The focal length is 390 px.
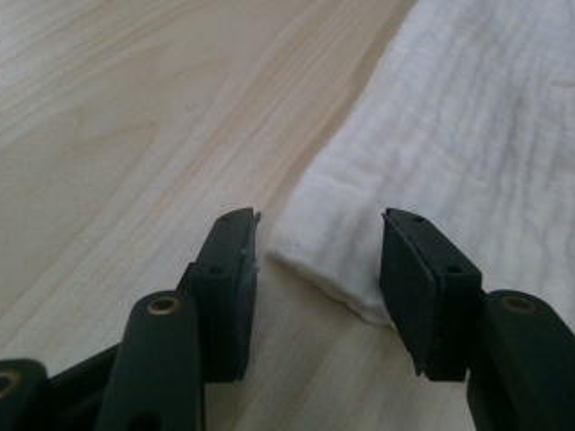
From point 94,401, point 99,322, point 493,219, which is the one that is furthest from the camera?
point 493,219

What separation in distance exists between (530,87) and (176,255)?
0.556ft

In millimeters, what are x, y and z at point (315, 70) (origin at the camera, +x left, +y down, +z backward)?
(-11, -58, -156)

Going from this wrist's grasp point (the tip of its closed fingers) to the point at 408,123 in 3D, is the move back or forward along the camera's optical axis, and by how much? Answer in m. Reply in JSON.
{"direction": "forward", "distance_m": 0.031}

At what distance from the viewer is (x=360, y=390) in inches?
4.15

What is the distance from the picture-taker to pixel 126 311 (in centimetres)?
10.3

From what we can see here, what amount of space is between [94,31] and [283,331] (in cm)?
12.9

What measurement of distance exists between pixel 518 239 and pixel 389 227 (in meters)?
0.053

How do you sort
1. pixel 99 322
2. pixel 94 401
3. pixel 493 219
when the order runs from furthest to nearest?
pixel 493 219 → pixel 99 322 → pixel 94 401

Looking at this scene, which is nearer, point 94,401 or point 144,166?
point 94,401

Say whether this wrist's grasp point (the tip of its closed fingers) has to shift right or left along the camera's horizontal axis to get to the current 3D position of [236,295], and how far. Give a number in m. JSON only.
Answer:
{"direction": "left", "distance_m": 0.018}

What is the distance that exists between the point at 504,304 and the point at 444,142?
0.286ft

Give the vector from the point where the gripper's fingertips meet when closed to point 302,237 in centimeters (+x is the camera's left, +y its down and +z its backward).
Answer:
(0.4, -0.1, -0.3)

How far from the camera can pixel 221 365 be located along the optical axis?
0.238ft

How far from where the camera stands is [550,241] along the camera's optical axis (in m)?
0.122

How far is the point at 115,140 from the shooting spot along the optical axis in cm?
12.5

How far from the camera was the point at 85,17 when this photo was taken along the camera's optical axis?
0.146 m

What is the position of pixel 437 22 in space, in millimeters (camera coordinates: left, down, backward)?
(-66, -86, -173)

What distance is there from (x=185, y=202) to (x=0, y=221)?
1.99 inches

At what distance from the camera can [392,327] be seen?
11.4cm

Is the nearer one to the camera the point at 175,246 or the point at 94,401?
the point at 94,401

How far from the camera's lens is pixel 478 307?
0.233ft

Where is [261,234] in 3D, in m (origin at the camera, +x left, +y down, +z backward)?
(0.008, 0.006, -0.119)

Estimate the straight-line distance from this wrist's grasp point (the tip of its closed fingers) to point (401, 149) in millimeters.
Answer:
45

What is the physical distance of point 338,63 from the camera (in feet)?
0.527

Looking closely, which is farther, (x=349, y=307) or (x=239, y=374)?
(x=349, y=307)

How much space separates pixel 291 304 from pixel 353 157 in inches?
1.90
